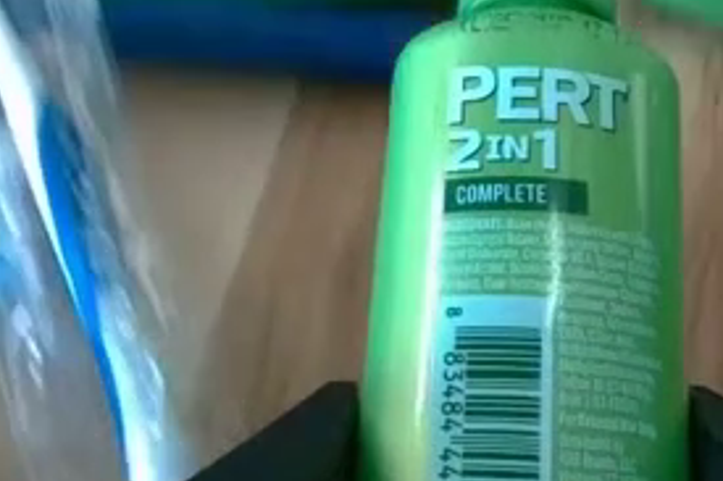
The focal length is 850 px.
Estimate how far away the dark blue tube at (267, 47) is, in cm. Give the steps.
Physical size ≈ 1.1 cm
Endpoints: (265, 73), (271, 4)
Apparent size = sqrt((271 - 265)^2 + (73 - 4)^2) = 69 px
Depth = focal length * physical size / apparent size = 850 * 1.1 / 69 = 13.6 cm
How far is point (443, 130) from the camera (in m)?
0.100
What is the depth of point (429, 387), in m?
0.088
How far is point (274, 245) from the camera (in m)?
0.139
